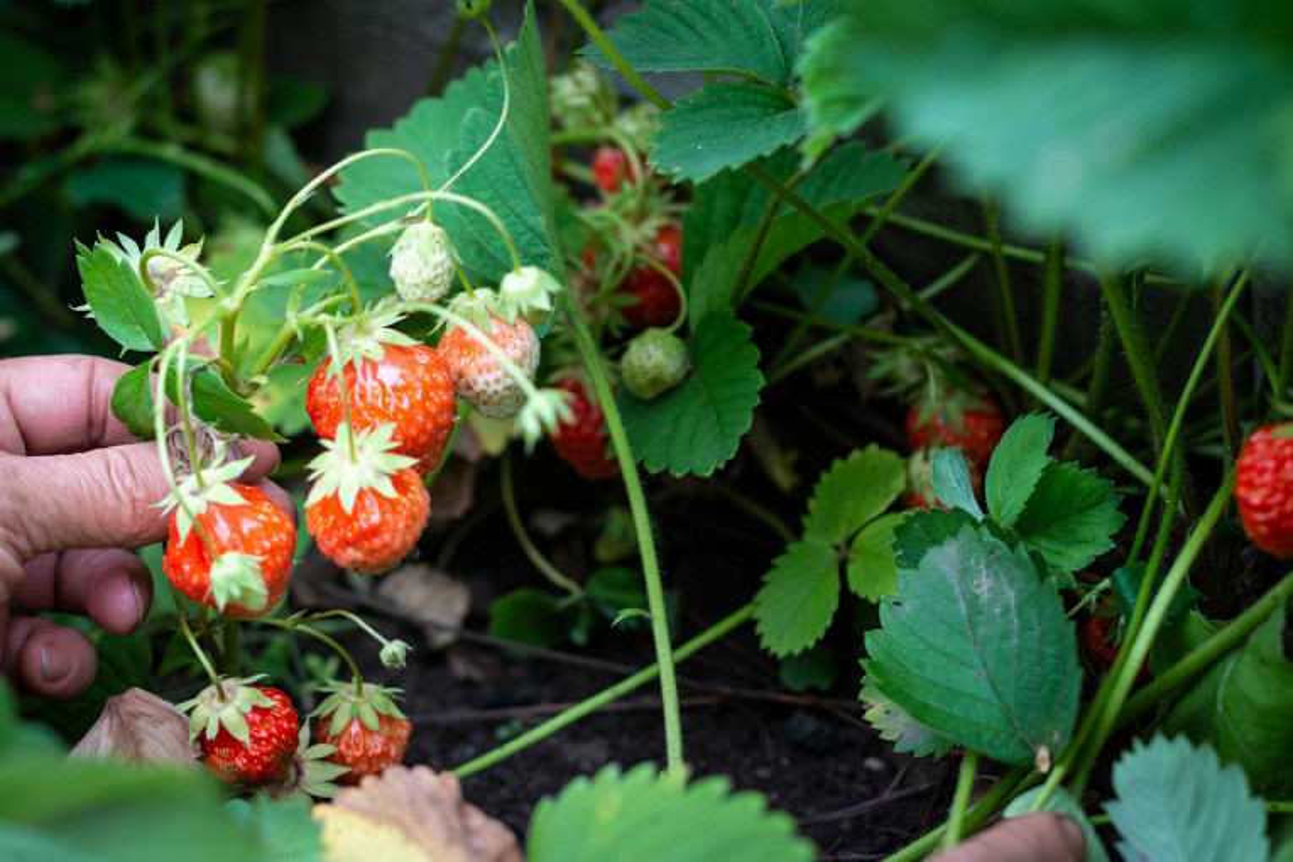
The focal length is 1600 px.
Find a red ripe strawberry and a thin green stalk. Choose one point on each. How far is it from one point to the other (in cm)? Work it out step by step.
Red ripe strawberry: pixel (391, 399), depth ≈ 30.3 cm
Thin green stalk: pixel (641, 534), depth ≈ 34.5 cm
Offset across the image ≈ 5.5 cm
Depth offset = 34.5 - 30.3 = 4.2 cm
Straight-line distance = √(offset across the image² + depth offset²) = √(5.5² + 4.2²) = 6.9 cm
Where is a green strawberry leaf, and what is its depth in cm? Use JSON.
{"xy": [979, 649], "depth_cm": 30.2}
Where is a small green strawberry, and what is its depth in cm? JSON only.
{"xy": [423, 262], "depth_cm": 31.0}
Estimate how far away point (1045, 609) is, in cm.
29.7
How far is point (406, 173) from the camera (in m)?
0.44
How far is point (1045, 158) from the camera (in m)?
0.21
